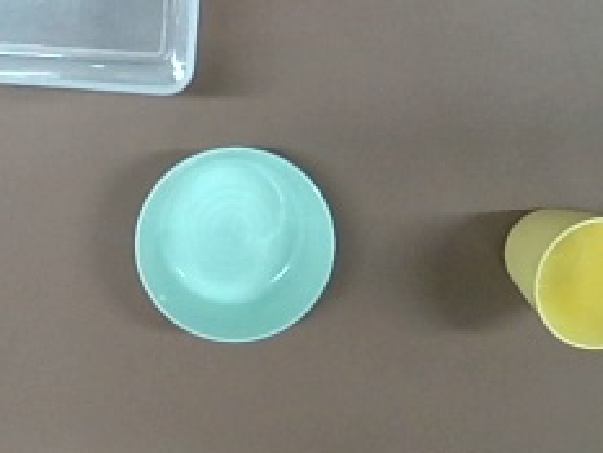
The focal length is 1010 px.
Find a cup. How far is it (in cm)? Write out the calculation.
Location: (586, 267)
Edges: (586, 213), (586, 348)
Apparent size = 348 - 213 = 135 px
True size ≈ 7.7 cm
Distance = focal length * true size / apparent size = 1010 * 7.7 / 135 = 57.6 cm
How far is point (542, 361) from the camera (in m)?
0.661
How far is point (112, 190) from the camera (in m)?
0.639
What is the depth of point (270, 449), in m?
0.665
